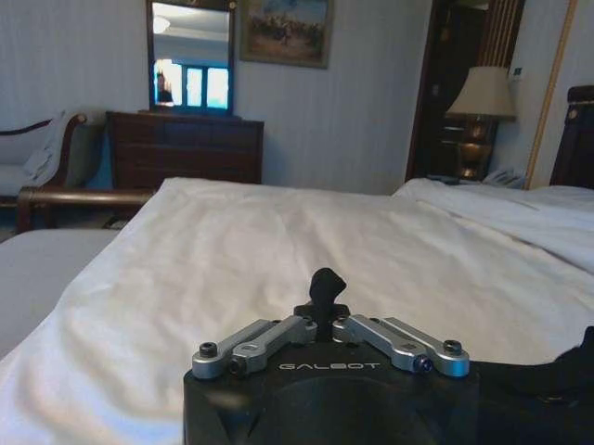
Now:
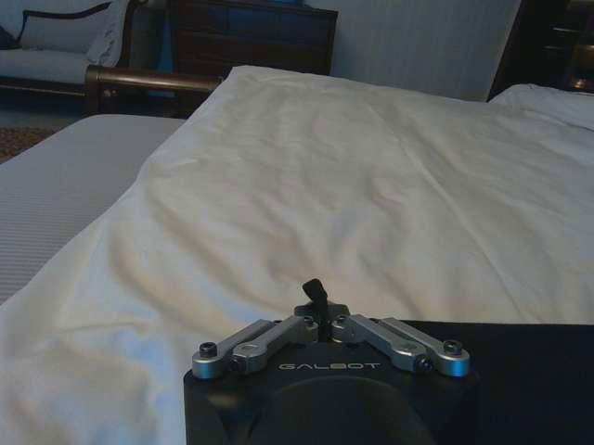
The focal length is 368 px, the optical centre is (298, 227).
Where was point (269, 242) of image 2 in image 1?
[160, 358]
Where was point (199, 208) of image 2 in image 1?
[105, 333]
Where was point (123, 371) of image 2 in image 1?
out of view
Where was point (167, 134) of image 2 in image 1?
[98, 247]
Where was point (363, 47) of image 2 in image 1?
[291, 148]
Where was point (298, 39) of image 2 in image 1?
[230, 145]
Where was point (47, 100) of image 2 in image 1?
out of view
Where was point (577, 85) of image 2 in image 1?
[466, 174]
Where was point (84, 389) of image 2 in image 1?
out of view
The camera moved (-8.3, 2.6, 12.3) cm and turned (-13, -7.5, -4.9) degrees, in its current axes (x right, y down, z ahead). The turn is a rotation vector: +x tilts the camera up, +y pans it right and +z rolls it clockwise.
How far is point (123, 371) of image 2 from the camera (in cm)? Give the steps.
Same point in image 1: out of view, so can't triangulate
Depth by eye ≈ 20.7 cm
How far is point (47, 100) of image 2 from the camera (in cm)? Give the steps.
Same point in image 1: out of view, so can't triangulate
Depth by eye ≈ 279.4 cm
